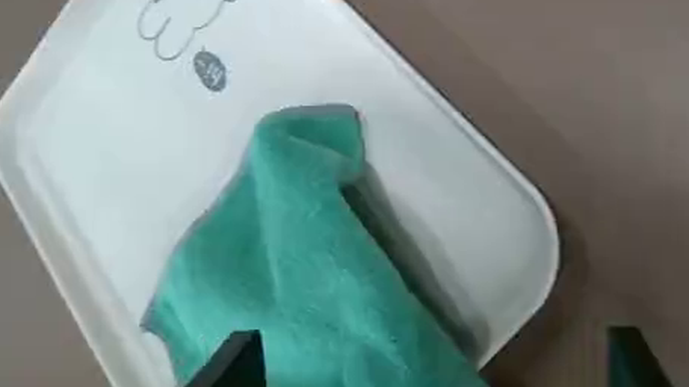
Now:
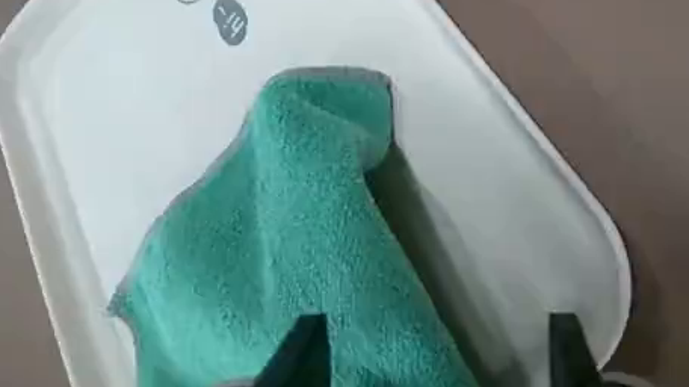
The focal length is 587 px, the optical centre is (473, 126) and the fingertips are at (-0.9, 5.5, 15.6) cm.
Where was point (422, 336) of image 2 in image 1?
[398, 307]
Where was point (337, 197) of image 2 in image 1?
[324, 209]
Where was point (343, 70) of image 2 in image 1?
[319, 107]
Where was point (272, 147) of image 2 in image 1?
[268, 175]
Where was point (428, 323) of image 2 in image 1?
[402, 297]
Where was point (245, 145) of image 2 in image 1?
[245, 177]
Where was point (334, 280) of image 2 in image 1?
[329, 274]
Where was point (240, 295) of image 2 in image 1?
[262, 289]
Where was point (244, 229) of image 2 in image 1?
[252, 242]
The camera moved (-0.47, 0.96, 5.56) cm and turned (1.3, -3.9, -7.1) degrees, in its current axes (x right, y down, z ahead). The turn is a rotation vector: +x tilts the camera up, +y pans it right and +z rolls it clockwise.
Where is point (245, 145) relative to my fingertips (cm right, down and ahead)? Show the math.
Match in image 1: (245, 177)
Lens distortion: small
With the camera's turn undone = (245, 177) rotated by (-1.3, 3.9, 7.1) degrees = (284, 164)
Parallax in x = 284 − 245 = 39 px
Pixels from centre = 284 − 473 = -189 px
Depth = (focal length × move right − pixels from centre × move ahead) / parallax = (587 × (-0.47) − (-189) × 5.56) / 39 = (-275.89 − (-1050.84)) / 39 = 774.95 / 39 = 19.9 cm
Right of the camera = (x − centre x) × depth / focal length = (245 − 473) × 19.9 / 587 = -7.7 cm
Down from the camera = (y − centre y) × depth / focal length = (145 − 126) × 19.9 / 587 = 0.6 cm
From the fingertips = (right, down, depth) − fingertips = (-7.7, 0.6, 19.9) − (-0.9, 5.5, 15.6) = (-6.8, -4.9, 4.3) cm
Between the fingers? no
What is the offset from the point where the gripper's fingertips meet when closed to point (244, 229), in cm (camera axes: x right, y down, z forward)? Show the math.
Match in image 1: (252, 242)
Lens distortion: small
With the camera's turn undone = (252, 242) rotated by (-1.3, 3.9, 7.1) degrees = (283, 228)
Parallax in x = 283 − 244 = 39 px
Pixels from centre = 283 − 473 = -190 px
Depth = (focal length × move right − pixels from centre × move ahead) / parallax = (587 × (-0.47) − (-190) × 5.56) / 39 = (-275.89 − (-1056.4)) / 39 = 780.51 / 39 = 20.0 cm
Right of the camera = (x − centre x) × depth / focal length = (244 − 473) × 20.0 / 587 = -7.8 cm
Down from the camera = (y − centre y) × depth / focal length = (229 − 126) × 20.0 / 587 = 3.5 cm
From the fingertips = (right, down, depth) − fingertips = (-7.8, 3.5, 20.0) − (-0.9, 5.5, 15.6) = (-6.9, -2.0, 4.4) cm
Between the fingers? no
